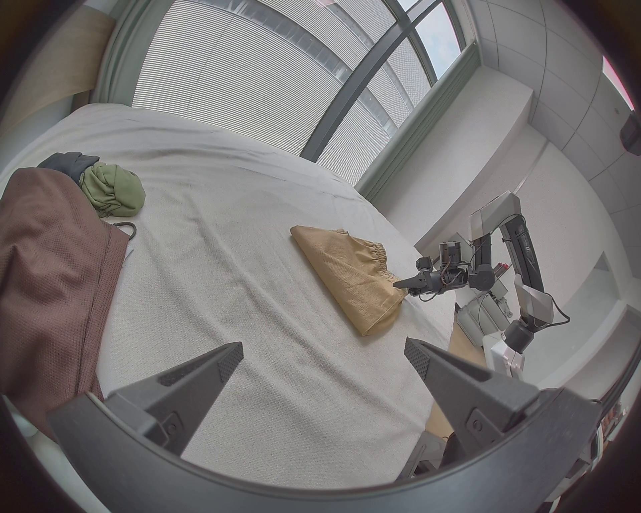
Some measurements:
| camera-to-spot at pixel (382, 387) distance | 217mm. |
| estimated depth of the spot at pixel (325, 330) | 249mm. |
| the spot at pixel (230, 216) z distance from camera | 305mm. |
